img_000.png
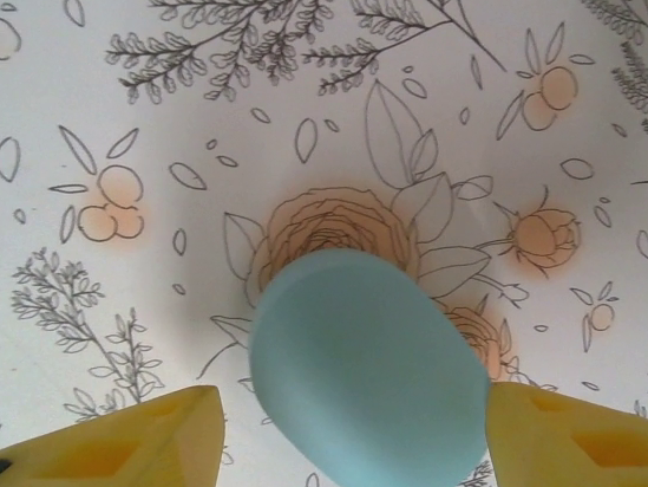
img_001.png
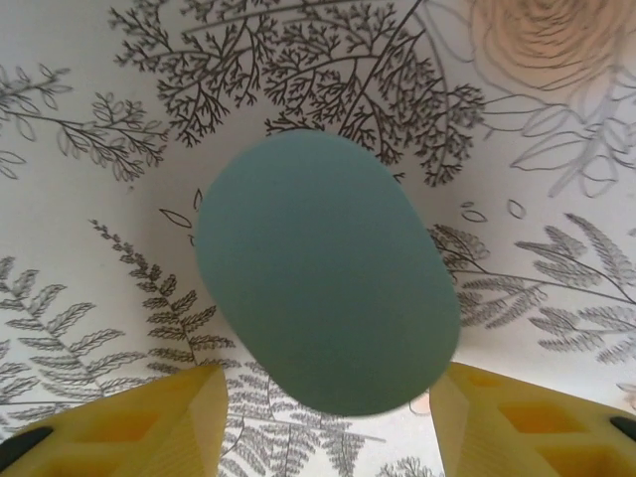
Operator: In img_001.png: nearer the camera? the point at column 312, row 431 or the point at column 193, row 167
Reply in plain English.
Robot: Closer: the point at column 193, row 167
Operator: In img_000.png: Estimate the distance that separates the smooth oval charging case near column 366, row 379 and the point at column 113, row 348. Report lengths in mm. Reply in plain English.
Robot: My estimate is 61 mm.
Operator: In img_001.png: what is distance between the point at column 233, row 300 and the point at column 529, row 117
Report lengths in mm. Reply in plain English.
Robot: About 76 mm.
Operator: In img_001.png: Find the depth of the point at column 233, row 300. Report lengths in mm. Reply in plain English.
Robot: That's 71 mm.
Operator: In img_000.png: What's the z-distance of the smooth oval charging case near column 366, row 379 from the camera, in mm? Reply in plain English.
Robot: Approximately 88 mm.
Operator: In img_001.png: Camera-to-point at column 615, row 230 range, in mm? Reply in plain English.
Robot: The point at column 615, row 230 sits about 96 mm away.
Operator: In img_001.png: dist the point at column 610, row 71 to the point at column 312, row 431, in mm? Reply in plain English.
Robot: That's roughly 116 mm.
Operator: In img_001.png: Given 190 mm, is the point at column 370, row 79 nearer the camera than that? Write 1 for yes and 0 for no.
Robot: 1
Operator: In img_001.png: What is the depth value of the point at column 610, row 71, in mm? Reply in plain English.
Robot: Its depth is about 85 mm.
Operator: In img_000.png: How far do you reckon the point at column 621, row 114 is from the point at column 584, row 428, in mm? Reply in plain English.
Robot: I get 87 mm.
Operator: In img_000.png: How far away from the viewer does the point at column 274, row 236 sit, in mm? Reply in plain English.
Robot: Roughly 110 mm.
